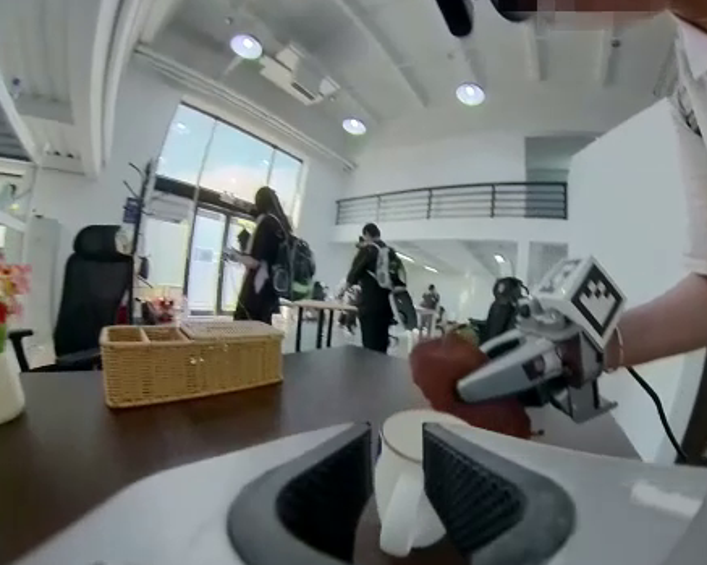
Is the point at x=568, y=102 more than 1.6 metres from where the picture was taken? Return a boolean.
True
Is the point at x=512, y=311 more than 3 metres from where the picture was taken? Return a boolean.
False
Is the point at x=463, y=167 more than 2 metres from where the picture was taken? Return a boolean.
True
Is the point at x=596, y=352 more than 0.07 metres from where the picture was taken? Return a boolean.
True
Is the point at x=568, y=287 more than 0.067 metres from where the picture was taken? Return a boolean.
True
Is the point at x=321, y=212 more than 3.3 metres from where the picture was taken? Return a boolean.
True
